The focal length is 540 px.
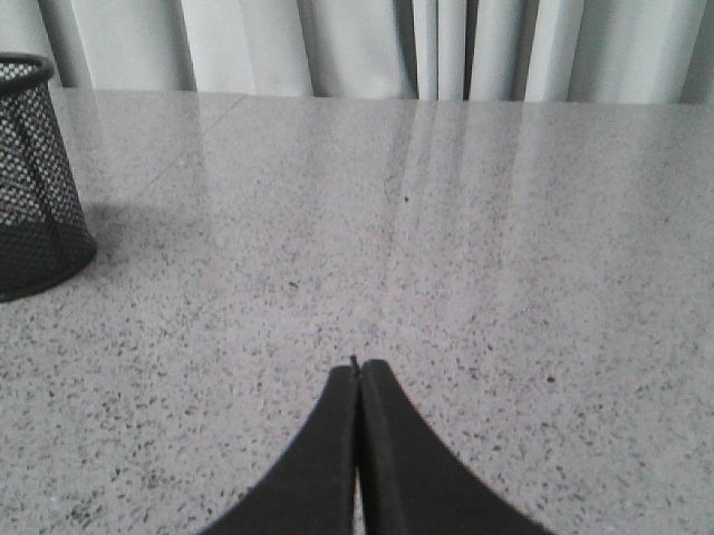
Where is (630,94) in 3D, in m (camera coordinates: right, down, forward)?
(0.289, -0.173, 0.590)

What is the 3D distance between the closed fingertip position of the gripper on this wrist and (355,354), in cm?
11.2

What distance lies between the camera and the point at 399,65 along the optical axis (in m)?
0.607

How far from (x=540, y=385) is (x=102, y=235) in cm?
25.1

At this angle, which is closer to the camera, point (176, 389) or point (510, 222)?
point (176, 389)

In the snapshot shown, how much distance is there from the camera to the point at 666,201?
1.178 ft

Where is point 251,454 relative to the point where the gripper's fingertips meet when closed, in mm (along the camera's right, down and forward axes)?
(-38, 35, 69)

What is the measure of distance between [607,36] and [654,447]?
1.687 feet

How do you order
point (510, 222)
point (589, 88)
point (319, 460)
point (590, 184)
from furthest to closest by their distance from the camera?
point (589, 88)
point (590, 184)
point (510, 222)
point (319, 460)

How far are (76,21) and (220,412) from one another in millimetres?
580

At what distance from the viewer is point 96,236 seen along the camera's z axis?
0.317 metres

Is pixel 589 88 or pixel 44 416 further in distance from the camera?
pixel 589 88

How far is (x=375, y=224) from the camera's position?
0.332 meters

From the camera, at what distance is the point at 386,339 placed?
0.778 feet

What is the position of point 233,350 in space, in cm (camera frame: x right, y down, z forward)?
(-5.4, 4.0, 23.1)

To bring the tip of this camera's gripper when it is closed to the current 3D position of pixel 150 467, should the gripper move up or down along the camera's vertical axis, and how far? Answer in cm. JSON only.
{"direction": "down", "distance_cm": 3.8}

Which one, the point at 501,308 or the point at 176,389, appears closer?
the point at 176,389

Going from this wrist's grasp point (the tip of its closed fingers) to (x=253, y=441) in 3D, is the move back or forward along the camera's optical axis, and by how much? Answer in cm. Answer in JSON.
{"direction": "forward", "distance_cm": 7.3}

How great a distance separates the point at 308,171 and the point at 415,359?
8.66 inches

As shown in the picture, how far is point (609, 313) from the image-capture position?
254 millimetres

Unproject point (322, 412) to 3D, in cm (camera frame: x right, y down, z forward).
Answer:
(-0.6, 2.6, 9.1)

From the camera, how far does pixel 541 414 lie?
201 mm

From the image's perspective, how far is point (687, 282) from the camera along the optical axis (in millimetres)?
276

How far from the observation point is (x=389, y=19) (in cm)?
58.3

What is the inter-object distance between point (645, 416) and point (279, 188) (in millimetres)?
262

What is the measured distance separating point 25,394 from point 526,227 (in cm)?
26.4

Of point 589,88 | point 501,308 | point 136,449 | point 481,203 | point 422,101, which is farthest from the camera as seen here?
point 589,88
